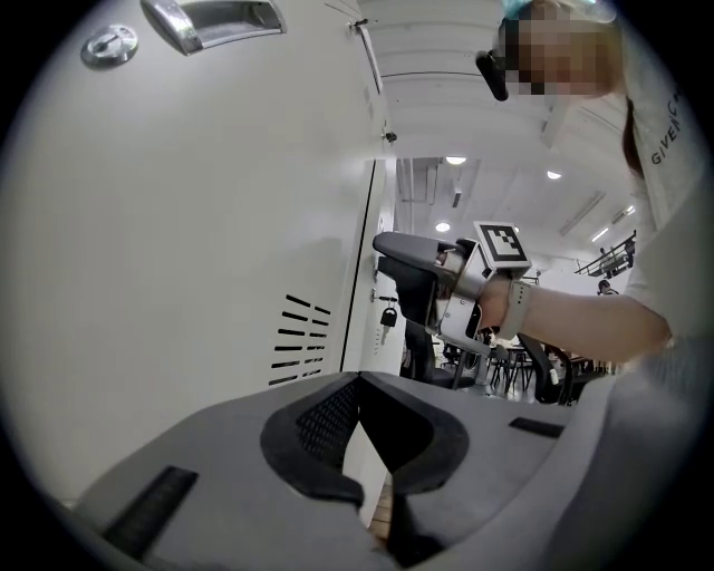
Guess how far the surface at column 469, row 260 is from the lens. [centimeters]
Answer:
15.7 centimeters
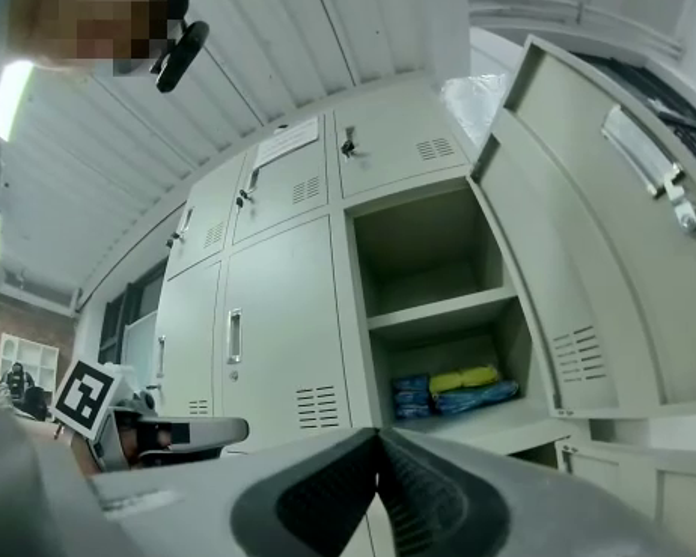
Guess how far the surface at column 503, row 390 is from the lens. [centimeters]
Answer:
40.6 centimeters
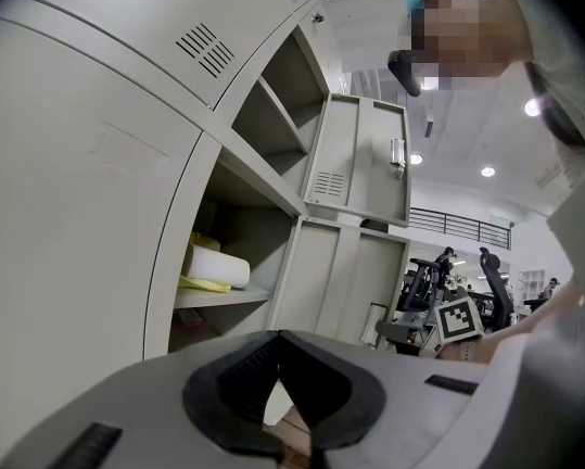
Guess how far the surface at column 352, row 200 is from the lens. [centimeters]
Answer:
38.3 centimeters
